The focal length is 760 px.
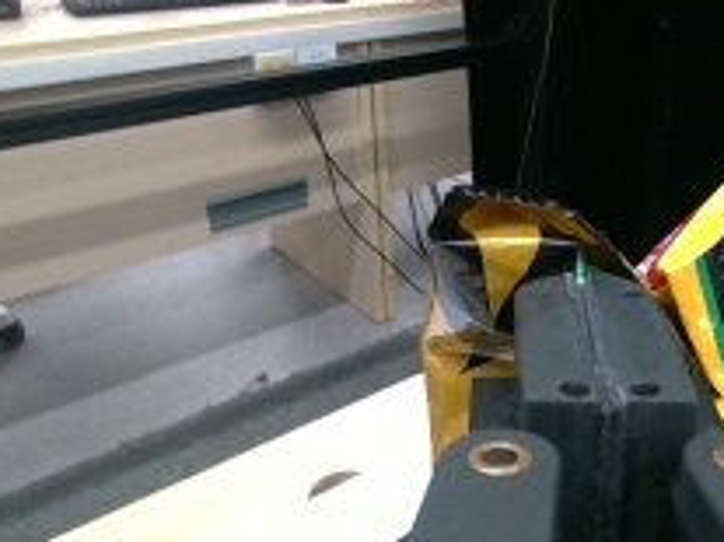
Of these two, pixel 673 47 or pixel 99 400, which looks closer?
pixel 673 47

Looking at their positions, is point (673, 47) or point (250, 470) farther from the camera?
point (673, 47)

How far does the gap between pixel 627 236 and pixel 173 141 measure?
3.000 ft

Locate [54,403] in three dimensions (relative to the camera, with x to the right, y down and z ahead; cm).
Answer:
(-61.7, 27.5, 168.4)

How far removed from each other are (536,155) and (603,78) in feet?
0.639

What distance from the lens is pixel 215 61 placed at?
1406 millimetres

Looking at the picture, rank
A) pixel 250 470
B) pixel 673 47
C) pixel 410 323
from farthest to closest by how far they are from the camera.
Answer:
pixel 410 323
pixel 673 47
pixel 250 470

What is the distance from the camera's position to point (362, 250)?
183.2 centimetres

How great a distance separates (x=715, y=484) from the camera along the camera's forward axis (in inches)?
2.46

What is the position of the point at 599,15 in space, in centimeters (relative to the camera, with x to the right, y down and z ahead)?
(43.8, -47.2, 135.8)

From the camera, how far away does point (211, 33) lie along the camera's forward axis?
4.597 feet

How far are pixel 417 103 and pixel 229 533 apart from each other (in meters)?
1.320

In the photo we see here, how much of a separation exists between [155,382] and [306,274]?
1.792ft

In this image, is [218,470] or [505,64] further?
[505,64]

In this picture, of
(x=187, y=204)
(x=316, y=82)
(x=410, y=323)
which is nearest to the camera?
(x=316, y=82)

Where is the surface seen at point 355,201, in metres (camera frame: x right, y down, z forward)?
(-0.007, -0.153, 1.712)

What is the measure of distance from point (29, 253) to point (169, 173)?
26.9 cm

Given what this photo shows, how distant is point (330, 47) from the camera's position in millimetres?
1498

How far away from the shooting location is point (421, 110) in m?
1.700

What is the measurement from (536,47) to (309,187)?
0.561 meters

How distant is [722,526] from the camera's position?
58 millimetres

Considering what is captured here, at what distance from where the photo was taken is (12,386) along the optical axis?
1.757 meters

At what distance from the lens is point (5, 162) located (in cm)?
134.9
